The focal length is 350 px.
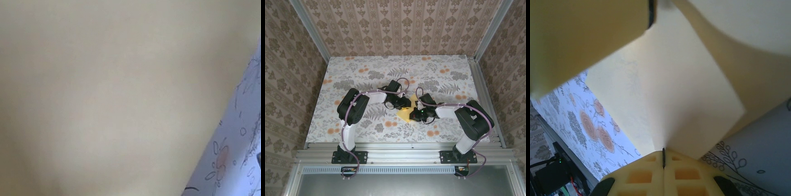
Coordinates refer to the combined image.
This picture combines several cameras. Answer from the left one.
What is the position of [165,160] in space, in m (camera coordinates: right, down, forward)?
(0.012, 0.021, 0.122)

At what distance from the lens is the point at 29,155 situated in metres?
0.075

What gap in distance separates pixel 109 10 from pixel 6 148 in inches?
1.54

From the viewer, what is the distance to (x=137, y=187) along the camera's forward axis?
113 mm

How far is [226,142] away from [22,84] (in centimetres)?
13.4

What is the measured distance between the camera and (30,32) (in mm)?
72

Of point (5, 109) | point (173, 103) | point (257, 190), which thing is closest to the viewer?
point (5, 109)

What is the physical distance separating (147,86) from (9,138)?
0.044 meters

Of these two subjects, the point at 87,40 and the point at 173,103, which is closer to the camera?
the point at 87,40

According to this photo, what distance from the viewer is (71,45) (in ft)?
0.256

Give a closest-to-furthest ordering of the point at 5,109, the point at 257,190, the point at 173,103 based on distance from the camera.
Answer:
the point at 5,109 → the point at 173,103 → the point at 257,190

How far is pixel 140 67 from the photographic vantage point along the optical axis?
9.7 cm

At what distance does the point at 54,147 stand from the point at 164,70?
0.138 feet

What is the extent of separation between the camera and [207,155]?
16.6cm

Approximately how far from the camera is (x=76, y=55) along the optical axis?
79 mm

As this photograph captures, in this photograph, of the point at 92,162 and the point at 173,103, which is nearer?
the point at 92,162

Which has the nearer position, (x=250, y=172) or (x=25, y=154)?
(x=25, y=154)

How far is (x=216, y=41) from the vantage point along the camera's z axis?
129mm

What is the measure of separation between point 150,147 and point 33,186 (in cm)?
4.4

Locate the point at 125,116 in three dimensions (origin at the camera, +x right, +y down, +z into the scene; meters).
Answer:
(-0.002, 0.005, 0.097)

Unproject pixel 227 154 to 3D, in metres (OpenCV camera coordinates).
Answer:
(0.050, 0.030, 0.188)

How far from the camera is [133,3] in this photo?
0.292 feet

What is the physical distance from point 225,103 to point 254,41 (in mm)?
35
